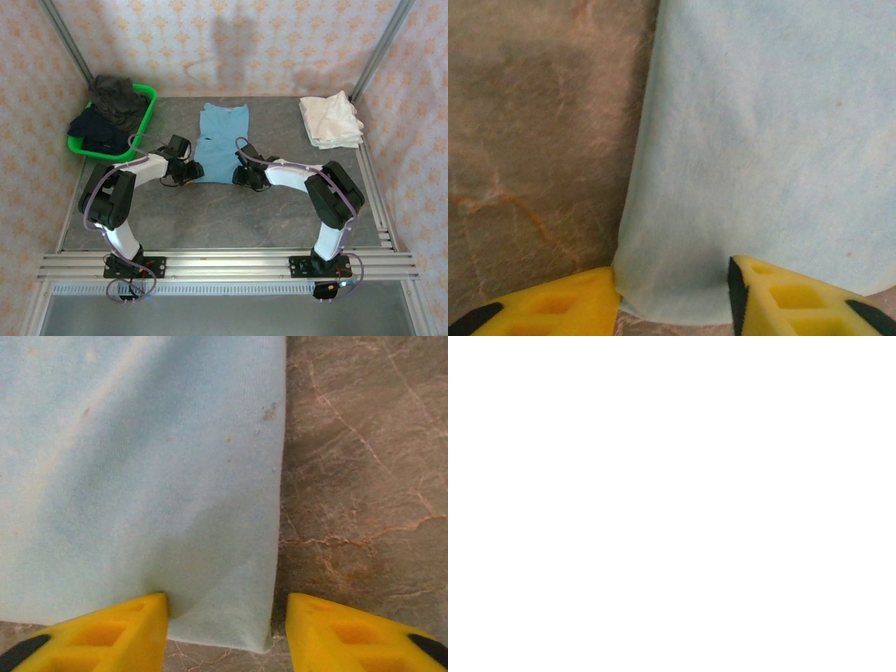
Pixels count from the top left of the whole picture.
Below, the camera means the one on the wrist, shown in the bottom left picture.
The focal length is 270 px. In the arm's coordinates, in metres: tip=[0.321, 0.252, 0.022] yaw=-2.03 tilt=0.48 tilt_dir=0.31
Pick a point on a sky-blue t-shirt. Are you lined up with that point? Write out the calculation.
Sky-blue t-shirt: at (140, 476)
Where the gripper would land: (228, 603)
Gap right in the image ≈ -0.032 m
Gap up in the image ≈ 0.044 m
Image right, in the arm's axes = (cos(yaw), sin(yaw)) = (cos(-2.03), sin(-2.03)) = (-0.443, -0.896)
Image up, in the arm's axes = (-sin(yaw), cos(yaw)) = (0.896, -0.443)
Move = gap right × image right + gap up × image up = -0.032 × (-0.443, -0.896) + 0.044 × (0.896, -0.443) = (0.054, 0.009) m
Target = tip + move = (0.321, 0.252) + (0.054, 0.009) = (0.375, 0.261) m
Length of the move = √(0.054² + 0.009²) = 0.055 m
Lined up (within 0.02 m)? 0.055 ≥ 0.02, so no
